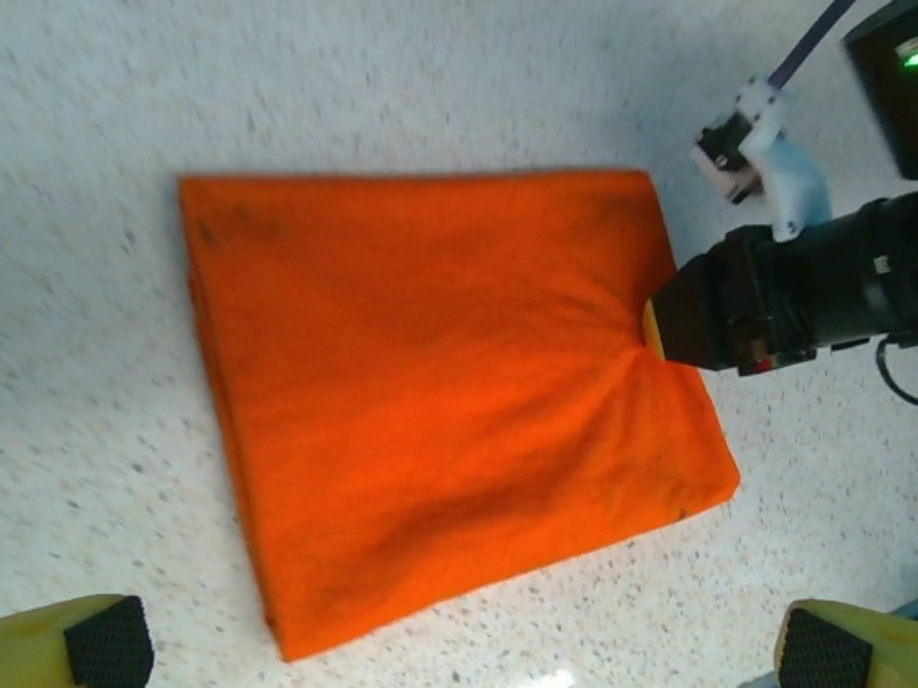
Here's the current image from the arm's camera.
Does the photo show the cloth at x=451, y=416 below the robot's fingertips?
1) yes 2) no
2
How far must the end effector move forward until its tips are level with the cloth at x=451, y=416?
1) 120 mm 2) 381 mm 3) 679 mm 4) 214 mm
4
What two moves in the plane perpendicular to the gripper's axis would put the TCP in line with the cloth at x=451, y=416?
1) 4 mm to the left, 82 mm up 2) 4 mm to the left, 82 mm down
2
